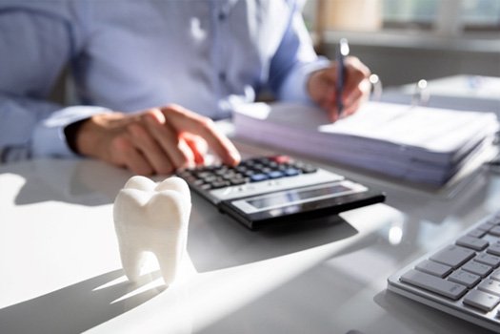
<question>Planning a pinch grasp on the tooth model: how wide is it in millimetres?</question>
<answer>48mm.</answer>
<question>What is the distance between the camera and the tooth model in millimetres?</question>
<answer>475mm.</answer>
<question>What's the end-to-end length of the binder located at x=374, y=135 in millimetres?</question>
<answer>271mm.</answer>
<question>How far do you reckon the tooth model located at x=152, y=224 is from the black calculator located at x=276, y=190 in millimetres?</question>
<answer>157mm.</answer>
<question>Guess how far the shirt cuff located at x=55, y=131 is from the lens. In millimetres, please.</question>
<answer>783mm.</answer>
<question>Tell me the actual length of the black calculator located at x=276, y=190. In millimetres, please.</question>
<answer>175mm.</answer>
